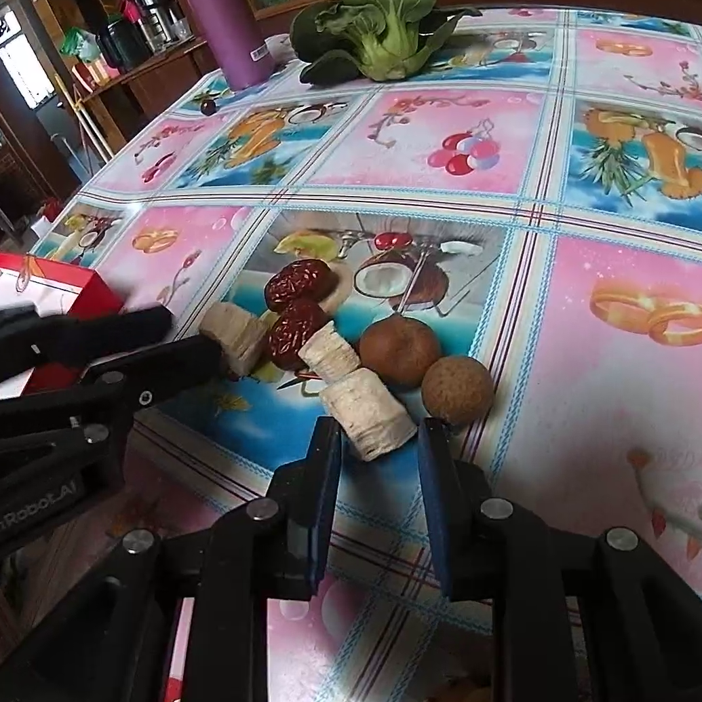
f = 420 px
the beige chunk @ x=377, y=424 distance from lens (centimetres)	11.7
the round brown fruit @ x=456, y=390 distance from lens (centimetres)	12.2
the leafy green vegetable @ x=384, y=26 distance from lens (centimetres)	27.0
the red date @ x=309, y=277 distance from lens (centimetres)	17.2
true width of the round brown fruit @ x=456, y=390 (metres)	0.023
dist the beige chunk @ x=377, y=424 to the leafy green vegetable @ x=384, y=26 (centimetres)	30.4
